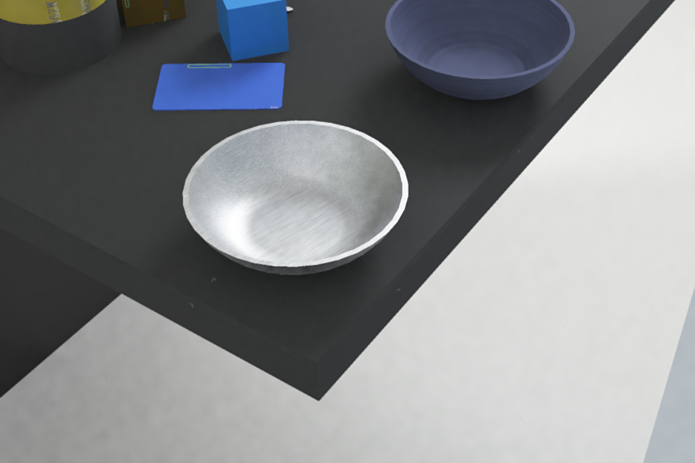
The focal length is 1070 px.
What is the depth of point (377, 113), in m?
0.706
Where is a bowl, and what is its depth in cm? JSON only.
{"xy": [480, 43], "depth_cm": 75.8}
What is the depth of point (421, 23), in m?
0.750
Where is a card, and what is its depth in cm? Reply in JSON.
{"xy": [220, 87], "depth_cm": 72.9}
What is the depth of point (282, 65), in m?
0.747
